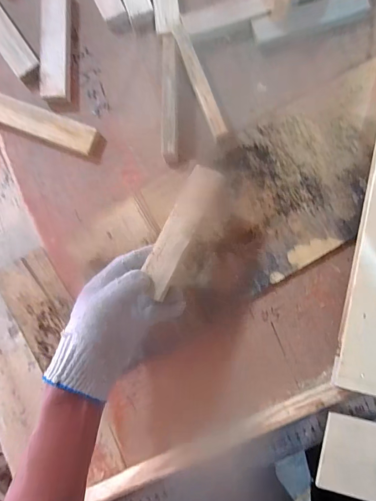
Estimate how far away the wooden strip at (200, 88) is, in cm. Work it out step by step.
Endpoints: (174, 25), (222, 136)
Real size ≈ 16.0 cm
Apparent size = √((222 - 174)² + (136 - 25)²) = 121 px
Focal length ≈ 340 px
Depth = focal length × real size / apparent size = 340 × 16.0 / 121 = 45.0 cm
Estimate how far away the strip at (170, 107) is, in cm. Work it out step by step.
Endpoints: (169, 33), (169, 166)
Real size ≈ 18.0 cm
Apparent size = 166 - 33 = 133 px
Depth = focal length × real size / apparent size = 340 × 18.0 / 133 = 46.0 cm
